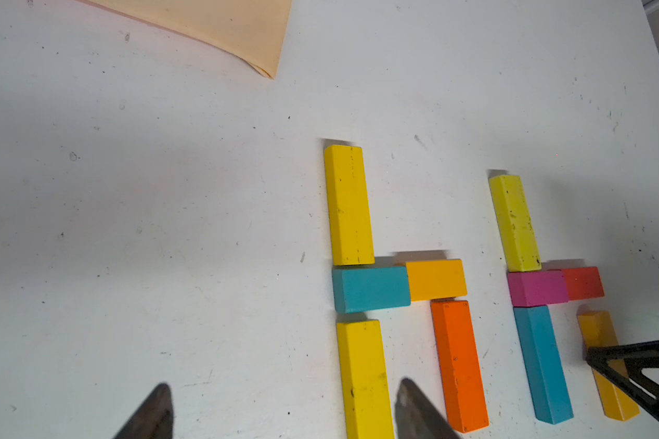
To grasp the magenta block at column 534, row 287, the jaws have to slide right.
The approach depth from the fingertips to the magenta block at column 534, row 287 is about 195 mm.
